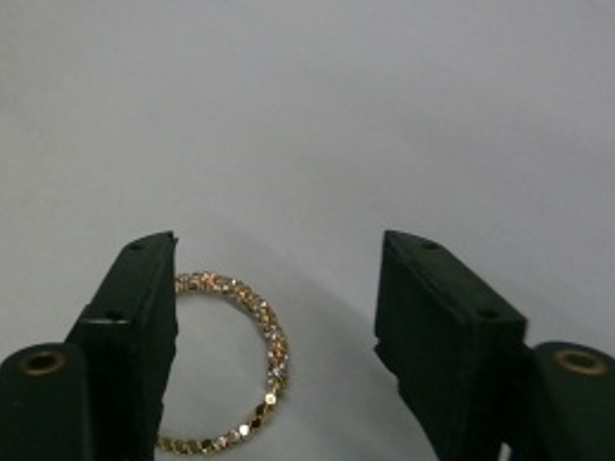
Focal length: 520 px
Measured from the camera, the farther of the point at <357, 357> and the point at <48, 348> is the point at <357, 357>.
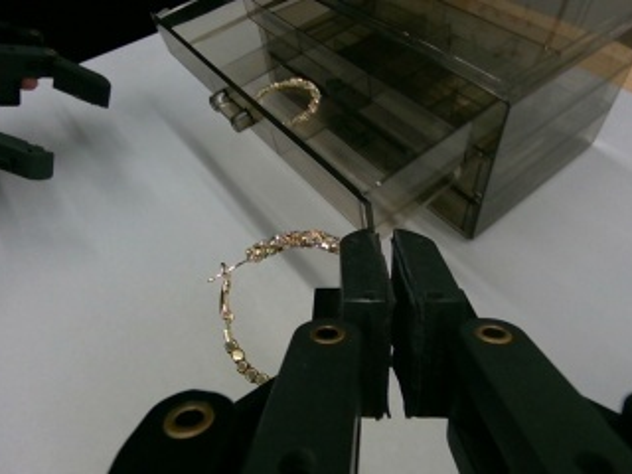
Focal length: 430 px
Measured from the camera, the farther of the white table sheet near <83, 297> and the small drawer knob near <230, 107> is the white table sheet.
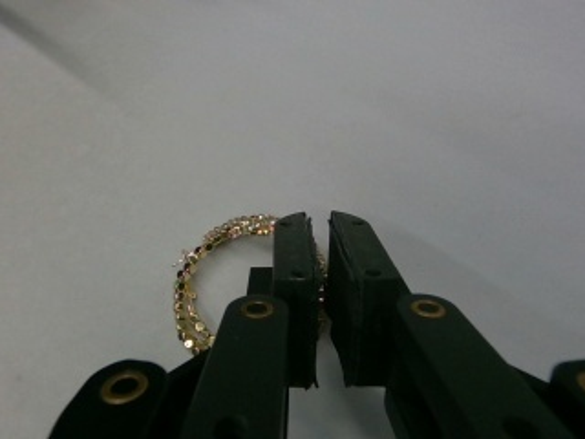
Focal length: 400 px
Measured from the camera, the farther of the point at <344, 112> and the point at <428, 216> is the point at <344, 112>.
